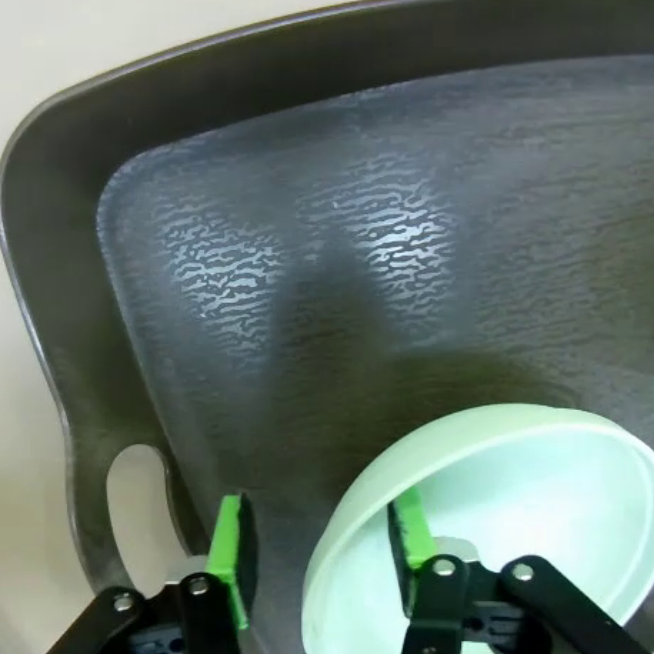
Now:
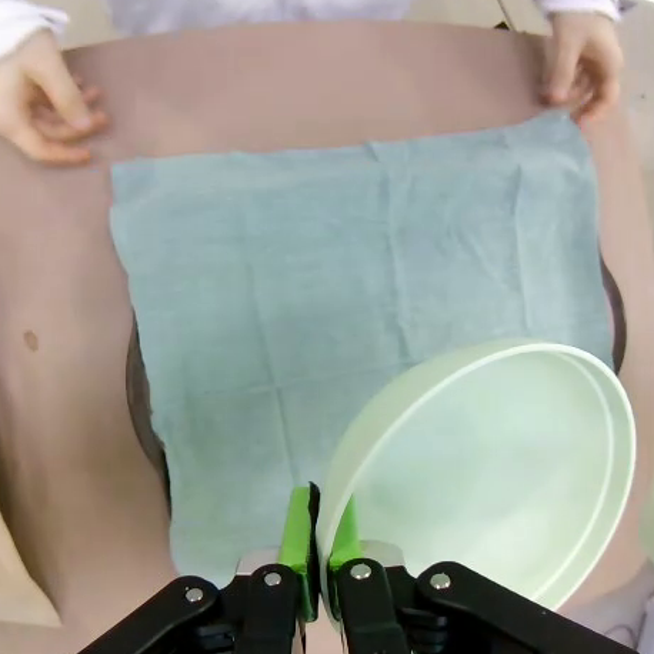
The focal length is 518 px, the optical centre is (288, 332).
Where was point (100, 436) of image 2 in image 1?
hidden
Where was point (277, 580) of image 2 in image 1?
on the gripper
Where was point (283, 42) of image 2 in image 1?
out of view
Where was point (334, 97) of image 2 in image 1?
out of view
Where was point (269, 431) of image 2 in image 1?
hidden
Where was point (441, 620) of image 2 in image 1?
on the gripper
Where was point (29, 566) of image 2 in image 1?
out of view
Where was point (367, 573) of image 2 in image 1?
on the gripper
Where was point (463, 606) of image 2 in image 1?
on the gripper
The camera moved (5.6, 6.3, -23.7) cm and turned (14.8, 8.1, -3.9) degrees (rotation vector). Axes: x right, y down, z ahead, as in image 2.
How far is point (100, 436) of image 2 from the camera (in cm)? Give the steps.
Match in image 1: hidden, so can't triangulate
Estimated depth ≈ 37.1 cm
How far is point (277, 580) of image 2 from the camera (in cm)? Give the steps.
Match in image 1: it moves with the camera, so can't triangulate
Estimated depth ≈ 10.1 cm
